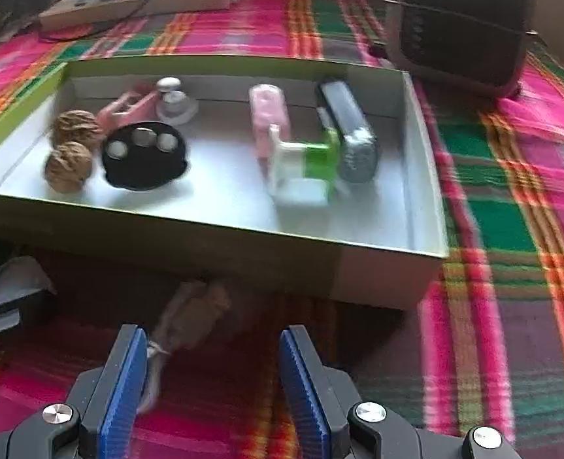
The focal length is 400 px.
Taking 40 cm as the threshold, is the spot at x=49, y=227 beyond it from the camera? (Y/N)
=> N
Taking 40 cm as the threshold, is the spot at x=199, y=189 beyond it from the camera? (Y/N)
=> N
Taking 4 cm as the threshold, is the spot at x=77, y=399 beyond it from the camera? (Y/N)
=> Y
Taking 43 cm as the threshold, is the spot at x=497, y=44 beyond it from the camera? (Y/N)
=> N
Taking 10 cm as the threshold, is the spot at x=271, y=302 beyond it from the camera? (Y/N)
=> Y
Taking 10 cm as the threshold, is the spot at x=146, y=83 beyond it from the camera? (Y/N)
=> Y
